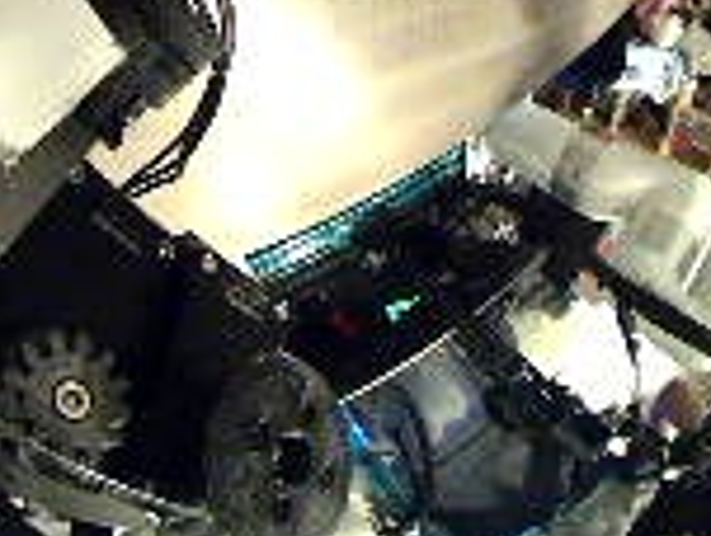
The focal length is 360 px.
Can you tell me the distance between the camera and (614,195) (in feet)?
1.205

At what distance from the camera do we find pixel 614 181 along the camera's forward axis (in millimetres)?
364

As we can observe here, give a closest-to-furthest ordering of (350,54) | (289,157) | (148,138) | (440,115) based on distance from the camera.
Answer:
(148,138) < (350,54) < (289,157) < (440,115)

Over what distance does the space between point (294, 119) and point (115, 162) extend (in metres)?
0.101

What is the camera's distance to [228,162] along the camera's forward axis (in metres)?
0.190

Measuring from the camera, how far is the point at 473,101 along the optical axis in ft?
0.908

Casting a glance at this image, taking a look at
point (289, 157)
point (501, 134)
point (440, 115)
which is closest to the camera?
point (289, 157)

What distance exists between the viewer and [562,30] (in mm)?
295

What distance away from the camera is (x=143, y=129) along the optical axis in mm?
149

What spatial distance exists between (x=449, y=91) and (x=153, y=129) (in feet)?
0.695

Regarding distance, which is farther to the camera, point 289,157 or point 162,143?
point 289,157

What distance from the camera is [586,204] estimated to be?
39.6 cm

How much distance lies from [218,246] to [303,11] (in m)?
0.163

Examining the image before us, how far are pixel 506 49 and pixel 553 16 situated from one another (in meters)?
0.083

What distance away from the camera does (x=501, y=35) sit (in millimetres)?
240

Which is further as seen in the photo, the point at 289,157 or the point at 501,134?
the point at 501,134

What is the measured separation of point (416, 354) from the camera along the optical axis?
43.6 cm

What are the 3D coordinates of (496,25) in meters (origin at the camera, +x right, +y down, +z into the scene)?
(0.120, -0.172, 0.229)

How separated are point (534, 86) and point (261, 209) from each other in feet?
0.987

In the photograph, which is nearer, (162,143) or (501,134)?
(162,143)

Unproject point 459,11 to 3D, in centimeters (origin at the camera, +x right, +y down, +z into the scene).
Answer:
(7.9, -16.1, 19.6)

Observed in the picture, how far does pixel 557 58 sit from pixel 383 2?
10.77 inches

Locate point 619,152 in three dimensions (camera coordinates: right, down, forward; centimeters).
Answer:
(31.3, -9.1, 37.1)
